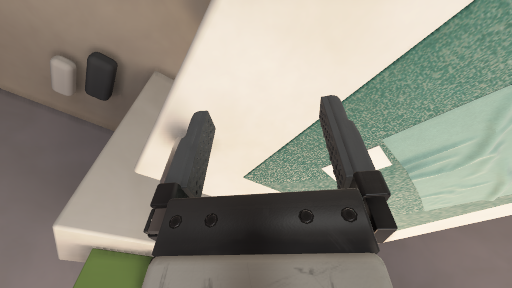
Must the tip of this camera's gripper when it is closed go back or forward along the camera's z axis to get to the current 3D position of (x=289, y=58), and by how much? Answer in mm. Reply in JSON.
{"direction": "forward", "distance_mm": 152}

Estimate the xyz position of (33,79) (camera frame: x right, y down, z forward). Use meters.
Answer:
(-1.303, -0.378, 1.176)

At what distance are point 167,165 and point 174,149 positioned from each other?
0.114ft

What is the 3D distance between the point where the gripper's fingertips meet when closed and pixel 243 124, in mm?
253

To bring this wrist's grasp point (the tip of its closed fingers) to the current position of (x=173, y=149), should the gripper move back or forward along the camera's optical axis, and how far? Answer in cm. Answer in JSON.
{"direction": "forward", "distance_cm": 24.5}

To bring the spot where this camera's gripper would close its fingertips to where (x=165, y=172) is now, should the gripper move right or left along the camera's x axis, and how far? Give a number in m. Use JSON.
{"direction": "left", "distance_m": 0.158}

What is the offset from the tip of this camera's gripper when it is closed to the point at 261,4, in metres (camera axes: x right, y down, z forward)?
(0.001, -0.142, 0.104)

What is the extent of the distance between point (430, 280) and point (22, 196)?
289.4 centimetres

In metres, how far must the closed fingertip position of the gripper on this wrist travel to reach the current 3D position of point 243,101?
0.22

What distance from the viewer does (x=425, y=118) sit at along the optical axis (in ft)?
1.17

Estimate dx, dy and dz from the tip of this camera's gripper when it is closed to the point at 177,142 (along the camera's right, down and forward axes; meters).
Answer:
(-0.154, 0.017, 0.253)

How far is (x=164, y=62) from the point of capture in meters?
1.08

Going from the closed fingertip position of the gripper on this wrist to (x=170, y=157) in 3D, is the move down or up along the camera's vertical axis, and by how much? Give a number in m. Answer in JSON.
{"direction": "down", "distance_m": 0.044}

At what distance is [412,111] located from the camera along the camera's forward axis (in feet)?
1.13

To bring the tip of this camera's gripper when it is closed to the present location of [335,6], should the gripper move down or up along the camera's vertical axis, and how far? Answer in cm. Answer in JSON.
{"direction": "up", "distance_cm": 14.0}

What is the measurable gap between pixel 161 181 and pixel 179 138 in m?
0.09

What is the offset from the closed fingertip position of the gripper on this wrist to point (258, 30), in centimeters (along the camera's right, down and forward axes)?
(-0.2, -12.4, 12.5)

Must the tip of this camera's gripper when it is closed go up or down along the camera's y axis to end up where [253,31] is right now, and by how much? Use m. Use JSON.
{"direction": "up", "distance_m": 0.123}

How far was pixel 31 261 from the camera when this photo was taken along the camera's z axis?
0.95 m

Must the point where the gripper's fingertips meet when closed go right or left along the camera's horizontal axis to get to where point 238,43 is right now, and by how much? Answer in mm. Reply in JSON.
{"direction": "left", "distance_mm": 28}
